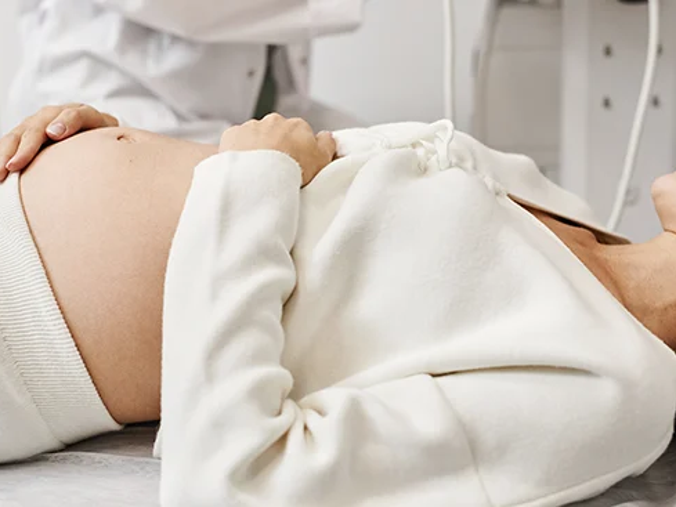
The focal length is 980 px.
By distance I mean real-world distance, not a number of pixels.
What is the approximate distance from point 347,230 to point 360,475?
19cm

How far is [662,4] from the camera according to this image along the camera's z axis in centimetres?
150

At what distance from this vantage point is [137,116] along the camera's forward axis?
55.2 inches

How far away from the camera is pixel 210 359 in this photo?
0.67 metres

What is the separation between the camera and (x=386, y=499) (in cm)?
67

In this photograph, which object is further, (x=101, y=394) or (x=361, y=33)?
(x=361, y=33)

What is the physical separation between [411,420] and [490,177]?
0.27 metres

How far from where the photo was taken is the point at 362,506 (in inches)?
26.0

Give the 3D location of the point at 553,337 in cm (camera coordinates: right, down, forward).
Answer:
(15, 6, 71)

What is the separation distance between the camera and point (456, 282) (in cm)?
75

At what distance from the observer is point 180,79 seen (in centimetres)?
144

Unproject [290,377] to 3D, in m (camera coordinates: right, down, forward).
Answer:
(-0.03, 0.09, 0.71)

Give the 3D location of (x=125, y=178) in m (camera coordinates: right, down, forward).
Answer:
(-0.18, -0.06, 0.81)

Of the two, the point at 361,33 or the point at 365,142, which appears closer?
the point at 365,142

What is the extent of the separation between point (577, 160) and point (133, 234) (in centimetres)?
104

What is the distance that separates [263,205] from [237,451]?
19cm

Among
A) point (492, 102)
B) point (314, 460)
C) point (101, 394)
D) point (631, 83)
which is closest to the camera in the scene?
point (314, 460)

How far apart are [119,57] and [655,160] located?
0.84m

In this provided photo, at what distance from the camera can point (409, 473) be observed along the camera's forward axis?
67 centimetres

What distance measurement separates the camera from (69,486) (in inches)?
29.7

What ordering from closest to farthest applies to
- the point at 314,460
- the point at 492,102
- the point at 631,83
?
the point at 314,460 → the point at 631,83 → the point at 492,102

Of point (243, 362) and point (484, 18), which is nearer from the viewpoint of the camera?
point (243, 362)

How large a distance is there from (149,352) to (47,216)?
0.15 m
